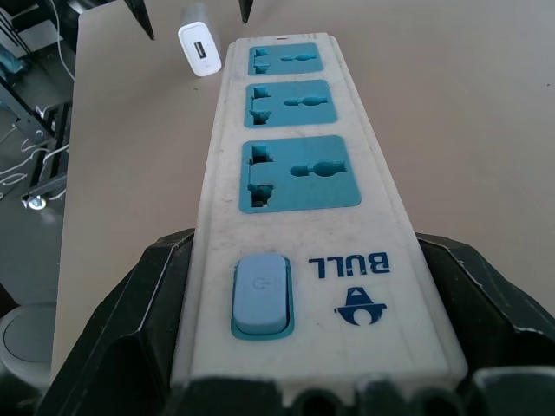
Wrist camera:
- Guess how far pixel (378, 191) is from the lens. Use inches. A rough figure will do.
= 4
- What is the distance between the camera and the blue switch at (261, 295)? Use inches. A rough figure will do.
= 3
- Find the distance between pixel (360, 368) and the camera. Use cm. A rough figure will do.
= 6
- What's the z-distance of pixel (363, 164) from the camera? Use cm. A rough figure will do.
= 10
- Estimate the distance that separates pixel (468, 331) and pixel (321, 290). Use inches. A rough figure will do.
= 1
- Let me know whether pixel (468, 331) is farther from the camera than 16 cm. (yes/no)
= No
